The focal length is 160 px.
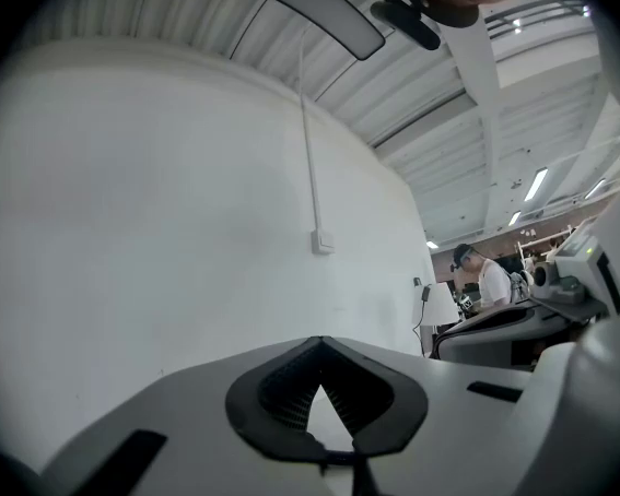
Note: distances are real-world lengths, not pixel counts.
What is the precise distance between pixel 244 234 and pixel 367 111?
5.043 ft

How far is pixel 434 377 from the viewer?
0.044 metres

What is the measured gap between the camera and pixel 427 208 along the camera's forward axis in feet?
8.552

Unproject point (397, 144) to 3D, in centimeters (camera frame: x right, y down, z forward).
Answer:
(85.4, -103.8, 137.2)

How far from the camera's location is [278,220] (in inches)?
22.37

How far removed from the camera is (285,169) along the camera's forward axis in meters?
0.664

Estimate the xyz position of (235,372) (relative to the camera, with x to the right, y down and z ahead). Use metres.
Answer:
(-0.034, 0.056, 0.061)

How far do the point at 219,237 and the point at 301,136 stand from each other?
0.729 meters

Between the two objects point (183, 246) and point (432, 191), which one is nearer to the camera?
point (183, 246)

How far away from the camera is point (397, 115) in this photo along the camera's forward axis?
1179 millimetres

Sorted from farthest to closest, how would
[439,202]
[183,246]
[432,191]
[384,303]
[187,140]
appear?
[439,202]
[432,191]
[384,303]
[187,140]
[183,246]

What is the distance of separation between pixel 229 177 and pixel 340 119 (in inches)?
52.22

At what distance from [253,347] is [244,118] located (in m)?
0.877

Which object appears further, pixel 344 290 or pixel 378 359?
pixel 344 290

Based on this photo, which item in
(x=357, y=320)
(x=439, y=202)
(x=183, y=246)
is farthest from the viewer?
(x=439, y=202)

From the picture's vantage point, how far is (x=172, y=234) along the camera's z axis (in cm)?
35.3

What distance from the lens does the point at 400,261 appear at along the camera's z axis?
3.721ft

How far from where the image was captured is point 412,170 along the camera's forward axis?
1816 mm

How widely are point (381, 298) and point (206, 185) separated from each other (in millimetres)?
927

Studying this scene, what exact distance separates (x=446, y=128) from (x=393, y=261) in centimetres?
136.8

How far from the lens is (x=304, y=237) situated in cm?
61.9

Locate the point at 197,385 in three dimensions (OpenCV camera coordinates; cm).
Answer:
(-4.6, 5.4, 4.6)

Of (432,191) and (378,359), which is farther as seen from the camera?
(432,191)
